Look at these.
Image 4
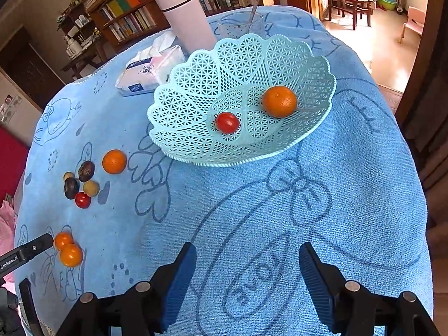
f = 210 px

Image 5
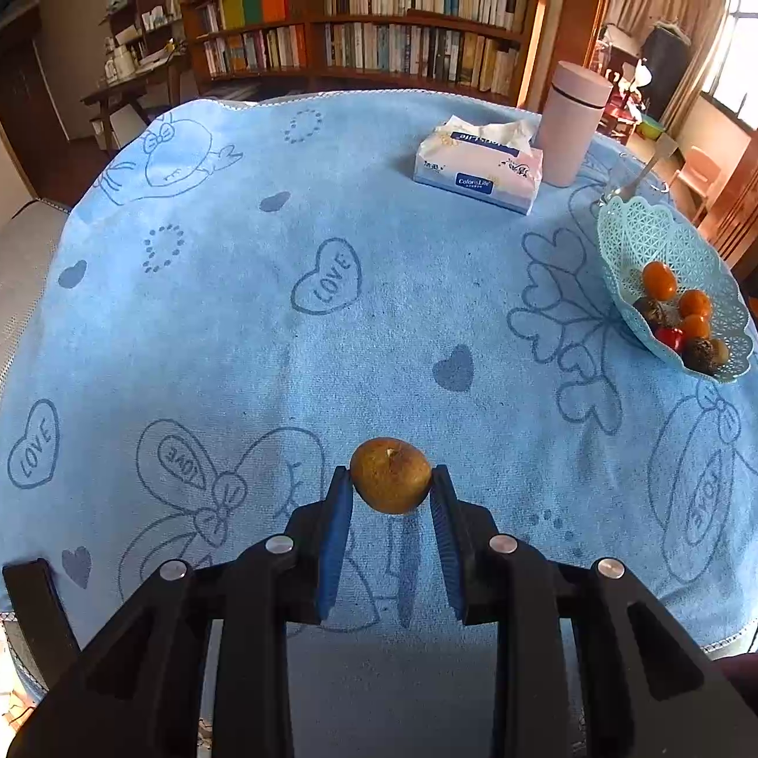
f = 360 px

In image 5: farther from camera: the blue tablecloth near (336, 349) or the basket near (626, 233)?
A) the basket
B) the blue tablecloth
A)
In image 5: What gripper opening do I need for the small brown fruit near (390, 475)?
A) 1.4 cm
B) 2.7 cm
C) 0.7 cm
B)
